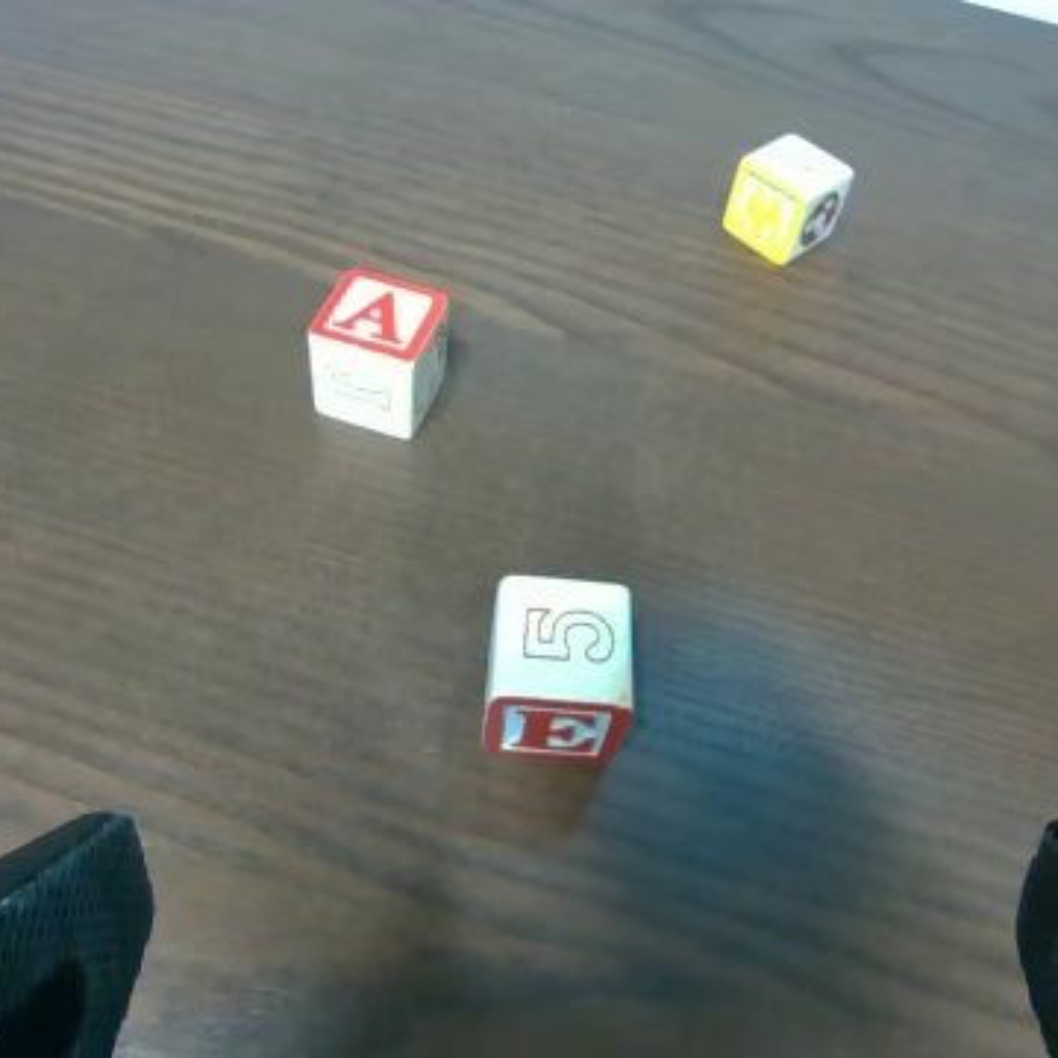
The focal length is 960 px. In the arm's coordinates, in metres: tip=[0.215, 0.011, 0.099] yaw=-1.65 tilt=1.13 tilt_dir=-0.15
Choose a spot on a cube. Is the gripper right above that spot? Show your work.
Cube: pixel (377, 333)
Spot straight below the gripper: below the image
Gap right in the image ≈ -0.041 m
Gap up in the image ≈ 0.163 m
Image right, in the arm's axes = (cos(yaw), sin(yaw)) = (cos(-1.65), sin(-1.65)) = (-0.079, -0.997)
Image up, in the arm's axes = (-sin(yaw), cos(yaw)) = (0.997, -0.079)
Move = gap right × image right + gap up × image up = -0.041 × (-0.079, -0.997) + 0.163 × (0.997, -0.079) = (0.166, 0.028) m
Goal = tip + move = (0.215, 0.011) + (0.166, 0.028) = (0.381, 0.039) m
Length of the move = √(0.166² + 0.028²) = 0.168 m
Lined up (within 0.02 m)? 0.168 ≥ 0.02, so no
